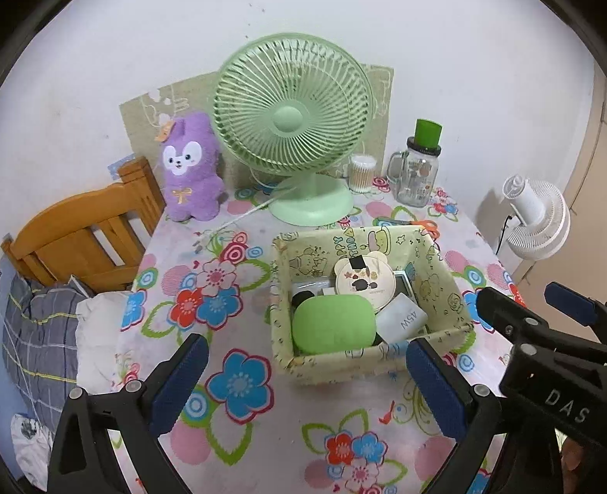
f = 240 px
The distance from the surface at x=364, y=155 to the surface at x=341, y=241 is 30.3 centimeters.
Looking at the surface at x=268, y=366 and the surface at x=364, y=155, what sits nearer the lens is the surface at x=268, y=366.
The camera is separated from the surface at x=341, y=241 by 28.5 centimeters.
